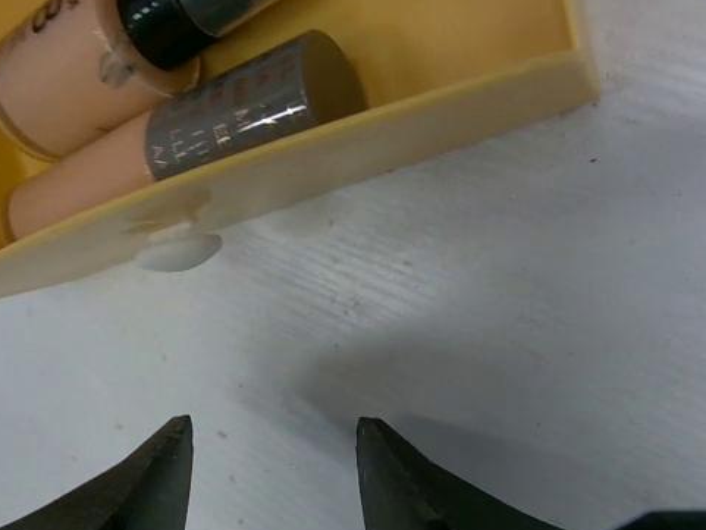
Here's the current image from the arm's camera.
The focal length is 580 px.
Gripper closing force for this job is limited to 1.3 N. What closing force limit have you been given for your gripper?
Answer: 1.3 N
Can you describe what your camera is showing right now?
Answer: A yellow tray holding beige cosmetic-looking containers with dark or grey caps sits on a whitish surface, with two dark gripper fingertips at the bottom of the view.
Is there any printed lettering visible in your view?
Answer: Yes, there is.
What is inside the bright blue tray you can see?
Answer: The tray is yellow, not blue; it holds cosmetic-looking tubes.
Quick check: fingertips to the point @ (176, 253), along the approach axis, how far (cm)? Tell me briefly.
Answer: Around 2.9 cm to go.
